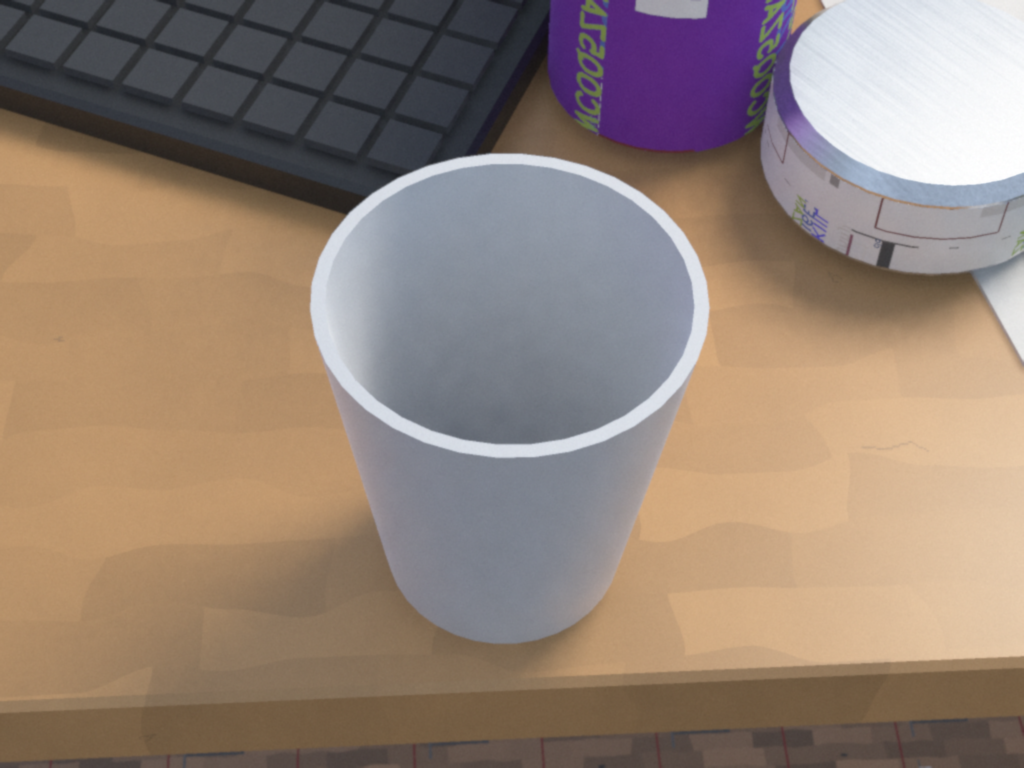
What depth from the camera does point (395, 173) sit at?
0.496m

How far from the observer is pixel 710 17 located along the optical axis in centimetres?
47.6

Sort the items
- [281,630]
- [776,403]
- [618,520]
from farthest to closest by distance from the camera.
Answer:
[776,403], [281,630], [618,520]

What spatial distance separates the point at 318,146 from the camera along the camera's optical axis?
19.70 inches

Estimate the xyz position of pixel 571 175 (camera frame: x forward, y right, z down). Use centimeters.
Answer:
(38.9, 1.3, -4.5)

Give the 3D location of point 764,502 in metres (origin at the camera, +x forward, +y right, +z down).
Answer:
(0.449, 0.063, 0.029)

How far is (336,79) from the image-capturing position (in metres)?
0.518

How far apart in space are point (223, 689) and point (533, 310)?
11.3 cm

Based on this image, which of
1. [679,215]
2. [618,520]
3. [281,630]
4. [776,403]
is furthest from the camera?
[679,215]

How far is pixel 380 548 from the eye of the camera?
438 millimetres

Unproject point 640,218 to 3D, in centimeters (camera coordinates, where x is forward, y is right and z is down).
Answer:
(38.5, 2.7, -3.5)

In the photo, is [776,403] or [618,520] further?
[776,403]

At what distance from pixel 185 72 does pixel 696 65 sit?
146 millimetres

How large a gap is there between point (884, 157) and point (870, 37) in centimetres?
4.7

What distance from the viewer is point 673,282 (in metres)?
0.381

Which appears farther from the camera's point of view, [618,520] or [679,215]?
[679,215]

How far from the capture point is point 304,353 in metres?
0.475

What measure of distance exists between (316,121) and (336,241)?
0.449ft

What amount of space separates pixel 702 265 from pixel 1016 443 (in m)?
0.097

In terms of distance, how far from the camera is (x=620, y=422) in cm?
34.8

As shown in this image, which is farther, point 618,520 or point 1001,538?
point 1001,538

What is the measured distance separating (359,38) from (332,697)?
0.673 feet

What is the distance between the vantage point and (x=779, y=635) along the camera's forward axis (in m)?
0.425
